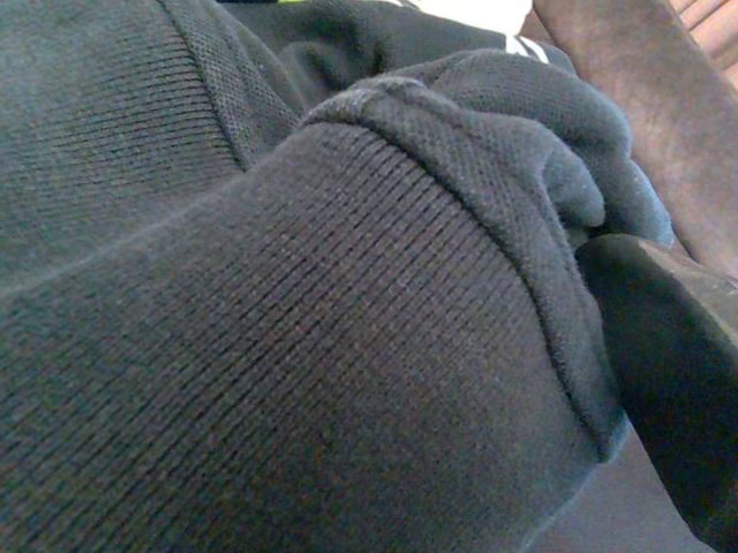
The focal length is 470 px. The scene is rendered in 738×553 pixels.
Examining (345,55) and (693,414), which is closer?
(693,414)

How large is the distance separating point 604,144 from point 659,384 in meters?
0.045

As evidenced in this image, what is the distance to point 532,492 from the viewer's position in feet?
0.201

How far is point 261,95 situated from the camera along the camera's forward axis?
0.246ft

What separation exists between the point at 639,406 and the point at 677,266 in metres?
0.022

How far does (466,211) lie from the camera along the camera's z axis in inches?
2.15

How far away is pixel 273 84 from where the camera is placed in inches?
3.05

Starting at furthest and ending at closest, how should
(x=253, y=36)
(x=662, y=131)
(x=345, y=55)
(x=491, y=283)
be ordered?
(x=662, y=131) > (x=345, y=55) > (x=253, y=36) > (x=491, y=283)

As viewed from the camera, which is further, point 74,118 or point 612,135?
point 612,135

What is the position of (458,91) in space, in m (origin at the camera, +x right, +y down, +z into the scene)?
(0.012, -0.024, 0.064)

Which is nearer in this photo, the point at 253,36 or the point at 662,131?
the point at 253,36

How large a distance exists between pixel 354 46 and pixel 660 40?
3.340 feet

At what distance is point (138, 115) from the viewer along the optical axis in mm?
67

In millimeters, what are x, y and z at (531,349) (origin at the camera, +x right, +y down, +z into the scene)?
(20, 10, 58)

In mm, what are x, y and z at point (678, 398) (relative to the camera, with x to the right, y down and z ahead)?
(42, 17, 63)

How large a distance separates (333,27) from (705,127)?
92.7cm

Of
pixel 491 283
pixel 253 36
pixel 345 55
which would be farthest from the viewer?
pixel 345 55

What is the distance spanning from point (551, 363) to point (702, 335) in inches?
0.89

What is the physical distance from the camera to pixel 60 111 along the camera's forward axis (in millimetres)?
65

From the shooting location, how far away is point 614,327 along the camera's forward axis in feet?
0.226

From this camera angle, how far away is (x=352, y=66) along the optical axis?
0.101m

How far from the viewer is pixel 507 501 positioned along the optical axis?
0.059m

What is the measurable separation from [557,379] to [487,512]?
0.019 metres
